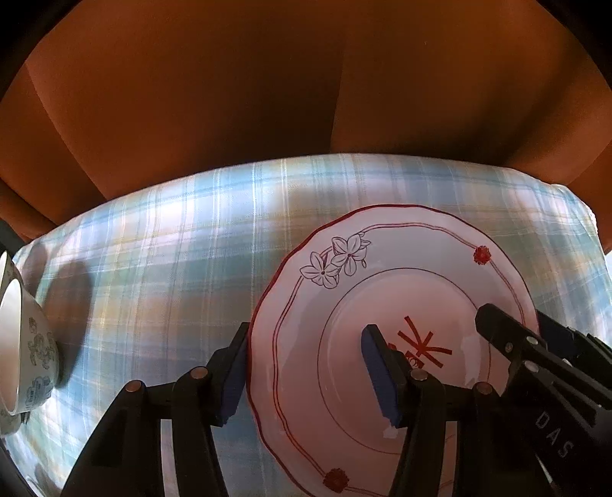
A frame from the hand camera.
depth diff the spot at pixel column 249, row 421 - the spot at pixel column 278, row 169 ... -71 mm
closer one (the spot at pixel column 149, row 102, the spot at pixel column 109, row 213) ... the spot at pixel column 149, row 102
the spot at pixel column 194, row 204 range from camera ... 181 mm
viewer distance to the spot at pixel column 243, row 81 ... 134 mm
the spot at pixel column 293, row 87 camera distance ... 145 mm
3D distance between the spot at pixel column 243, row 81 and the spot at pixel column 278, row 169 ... 83 mm
